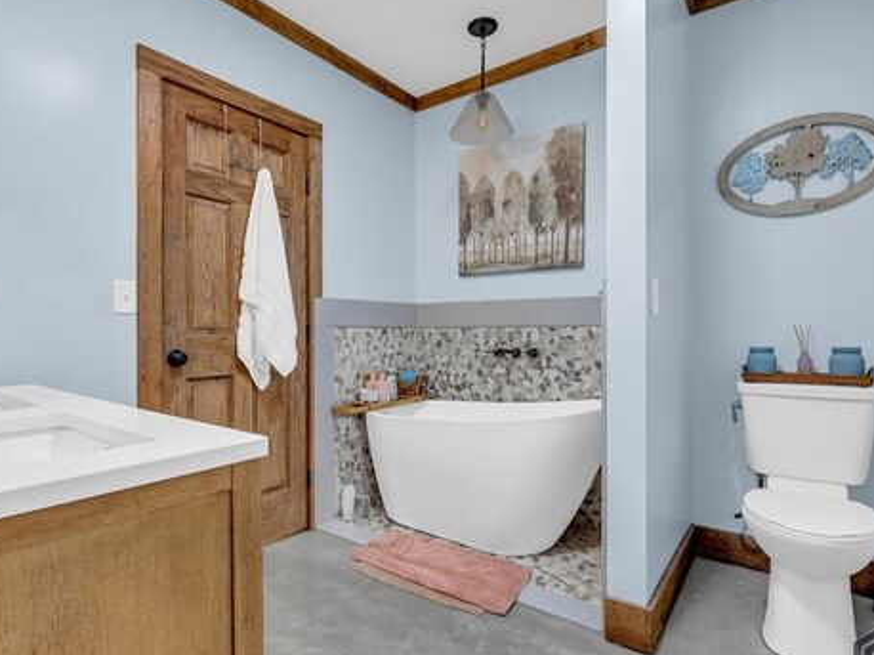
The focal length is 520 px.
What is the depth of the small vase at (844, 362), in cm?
188.2
